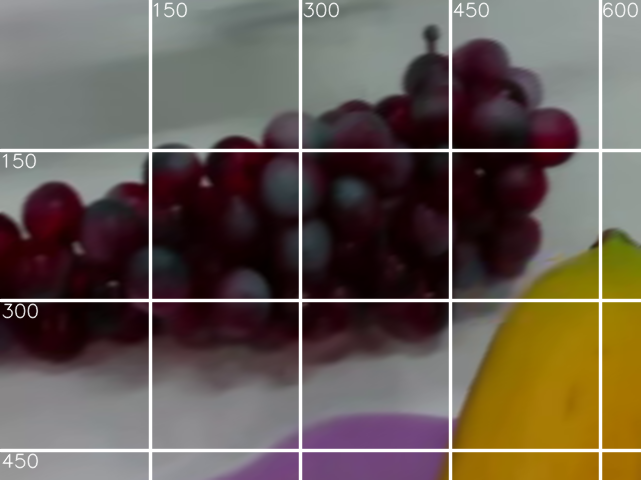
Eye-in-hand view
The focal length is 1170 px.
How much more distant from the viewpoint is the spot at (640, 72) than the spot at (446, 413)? 0.156 metres
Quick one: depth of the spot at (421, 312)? 0.369 metres
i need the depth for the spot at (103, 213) 0.330 metres
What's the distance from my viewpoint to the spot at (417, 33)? 0.524 metres
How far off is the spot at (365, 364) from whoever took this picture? 0.377 metres
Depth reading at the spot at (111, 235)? 0.327 metres
